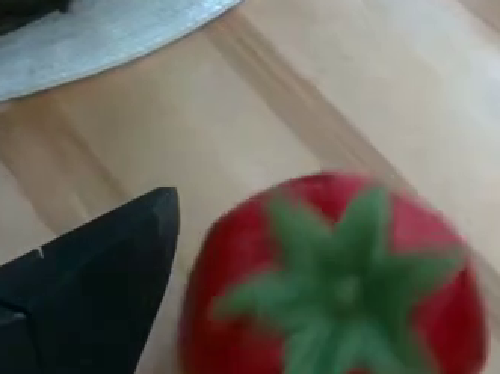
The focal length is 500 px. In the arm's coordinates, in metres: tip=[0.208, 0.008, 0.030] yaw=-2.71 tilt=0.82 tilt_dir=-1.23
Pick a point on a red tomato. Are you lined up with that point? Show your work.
Red tomato: pixel (330, 291)
Going straight down, the gripper lands at: (360, 226)
Error right in the picture ≈ -0.007 m
Error up in the picture ≈ -0.015 m
Picture right, in the arm's axes = (cos(yaw), sin(yaw)) = (cos(-2.71), sin(-2.71)) = (-0.908, -0.418)
Picture up, in the arm's axes = (-sin(yaw), cos(yaw)) = (0.418, -0.908)
Move = error right × picture right + error up × picture up = -0.007 × (-0.908, -0.418) + (-0.015) × (0.418, -0.908) = (0.000, 0.017) m
Goal = tip + move = (0.208, 0.008) + (0.000, 0.017) = (0.208, 0.025) m
Length of the move = √(0.000² + 0.017²) = 0.017 m
Lined up (within 0.02 m)? 0.017 < 0.02, so yes
